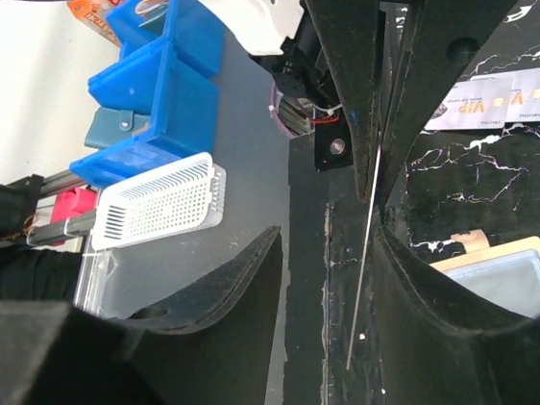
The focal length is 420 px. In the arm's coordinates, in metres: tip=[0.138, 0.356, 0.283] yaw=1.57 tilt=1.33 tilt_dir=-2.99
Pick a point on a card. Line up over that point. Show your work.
Card: pixel (473, 107)
Spot straight below the gripper: (490, 306)
Gap right in the picture ≈ 0.017 m, after correcting for the viewing angle (in raw pixels, the point is left of the landing spot)
Gap up in the picture ≈ 0.190 m
Picture right, in the arm's axes = (cos(yaw), sin(yaw)) = (cos(1.57), sin(1.57)) = (0.001, 1.000)
Picture up, in the arm's axes = (-sin(yaw), cos(yaw)) = (-1.000, 0.001)
Move = gap right × picture right + gap up × picture up = 0.017 × (0.001, 1.000) + 0.190 × (-1.000, 0.001) = (-0.190, 0.017) m
New position = tip + move = (0.138, 0.356) + (-0.190, 0.017) = (-0.052, 0.373) m
Distance to move = √((-0.190)² + 0.017²) = 0.191 m
Lined up to begin with (within 0.02 m)? 0.191 ≥ 0.02, so no
